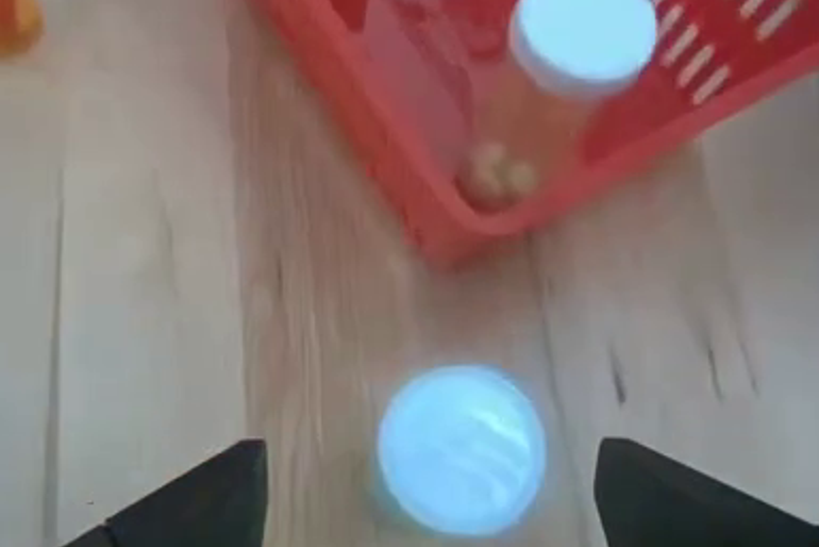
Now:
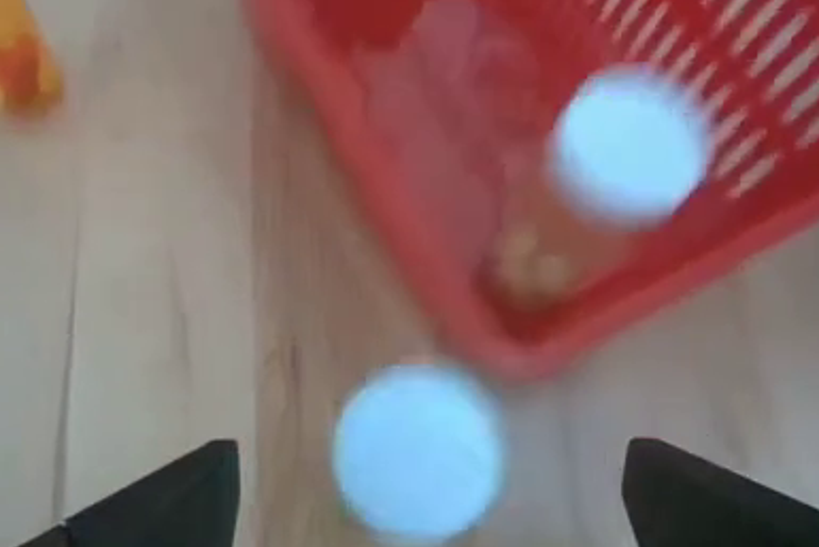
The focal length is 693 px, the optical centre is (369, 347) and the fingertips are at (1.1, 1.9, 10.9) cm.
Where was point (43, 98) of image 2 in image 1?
[24, 34]
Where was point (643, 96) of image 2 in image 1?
out of view
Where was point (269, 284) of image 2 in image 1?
[250, 204]
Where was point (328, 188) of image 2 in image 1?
[305, 110]
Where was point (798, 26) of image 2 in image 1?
out of view
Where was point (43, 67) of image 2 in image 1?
[20, 0]
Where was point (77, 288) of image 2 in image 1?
[63, 214]
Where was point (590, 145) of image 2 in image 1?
[549, 24]
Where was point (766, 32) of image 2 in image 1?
out of view
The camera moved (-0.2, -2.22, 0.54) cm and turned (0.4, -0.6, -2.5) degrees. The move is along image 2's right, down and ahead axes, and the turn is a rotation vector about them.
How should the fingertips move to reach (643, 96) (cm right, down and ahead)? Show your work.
Same point in image 1: out of view, so can't triangulate
Depth ≈ 12.2 cm
Right of the camera = (x − centre x) × depth ÷ focal length = (643 − 369) × 12.2 ÷ 693 = 4.8 cm
Down from the camera = (y − centre y) × depth ÷ focal length = (96 − 347) × 12.2 ÷ 693 = -4.4 cm
From the fingertips = (right, down, depth) − fingertips = (4.8, -4.4, 12.2) − (1.1, 1.9, 10.9) = (3.7, -6.3, 1.3) cm
Between the fingers? no
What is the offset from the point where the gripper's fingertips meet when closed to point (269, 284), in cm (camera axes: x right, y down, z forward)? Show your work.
Same point in image 1: (250, 204)
Lens distortion: small
Without the rotation = (250, 204) rotated by (-0.4, 0.6, 2.5) degrees = (264, 204)
Shift in y = 204 − 284 = -80 px
Pixels from centre = 204 − 347 = -143 px
Depth = (focal length × move down − pixels from centre × move ahead) ÷ shift = (693 × (-2.22) − (-143) × 0.54) ÷ (-80) = (-1538.46 − (-77.22)) ÷ (-80) = -1461.24 ÷ (-80) = 18.3 cm
Right of the camera = (x − centre x) × depth ÷ focal length = (269 − 369) × 18.3 ÷ 693 = -2.6 cm
Down from the camera = (y − centre y) × depth ÷ focal length = (284 − 347) × 18.3 ÷ 693 = -1.7 cm
From the fingertips = (right, down, depth) − fingertips = (-2.6, -1.7, 18.3) − (1.1, 1.9, 10.9) = (-3.7, -3.6, 7.4) cm
Between the fingers? no
